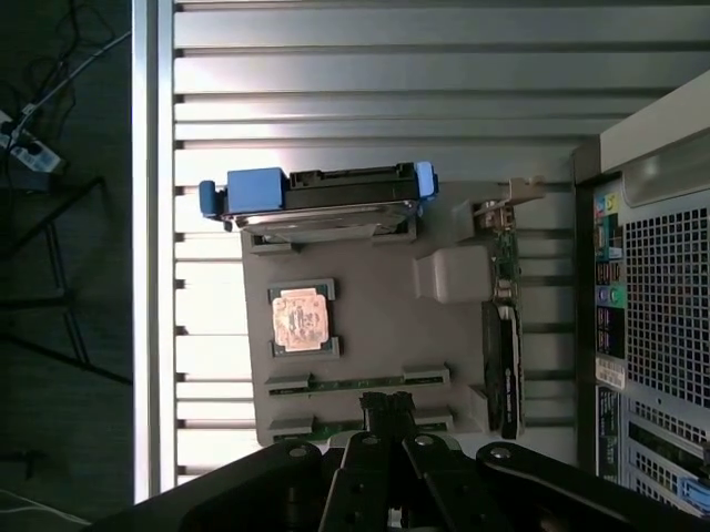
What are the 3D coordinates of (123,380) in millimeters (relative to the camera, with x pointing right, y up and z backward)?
(-603, -287, -1136)

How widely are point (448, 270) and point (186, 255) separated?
0.241 metres

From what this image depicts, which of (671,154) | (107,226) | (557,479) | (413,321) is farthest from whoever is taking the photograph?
(107,226)

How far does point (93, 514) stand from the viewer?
1.198 meters

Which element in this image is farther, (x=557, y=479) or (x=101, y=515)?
(x=101, y=515)

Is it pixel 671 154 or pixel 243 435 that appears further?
pixel 243 435

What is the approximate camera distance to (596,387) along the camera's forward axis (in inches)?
13.68

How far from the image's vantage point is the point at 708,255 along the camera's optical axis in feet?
0.769

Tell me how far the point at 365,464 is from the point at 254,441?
0.306m

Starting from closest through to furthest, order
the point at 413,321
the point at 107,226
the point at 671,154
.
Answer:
the point at 671,154 → the point at 413,321 → the point at 107,226

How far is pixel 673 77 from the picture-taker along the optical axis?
36.3 cm

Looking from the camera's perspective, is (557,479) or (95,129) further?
(95,129)

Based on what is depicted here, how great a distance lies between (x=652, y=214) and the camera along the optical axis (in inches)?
10.97

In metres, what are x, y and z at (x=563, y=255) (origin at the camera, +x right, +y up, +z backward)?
(0.176, 0.014, -0.366)

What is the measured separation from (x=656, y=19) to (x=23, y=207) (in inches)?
56.46

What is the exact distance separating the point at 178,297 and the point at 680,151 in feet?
1.222

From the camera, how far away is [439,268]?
226 millimetres

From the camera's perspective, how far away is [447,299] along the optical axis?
22.6cm

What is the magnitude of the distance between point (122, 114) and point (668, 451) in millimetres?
1363

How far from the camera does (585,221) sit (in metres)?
0.348

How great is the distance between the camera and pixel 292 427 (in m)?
0.341

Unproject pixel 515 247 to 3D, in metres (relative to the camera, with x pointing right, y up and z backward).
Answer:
(0.106, 0.016, -0.285)

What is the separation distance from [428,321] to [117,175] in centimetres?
113.8
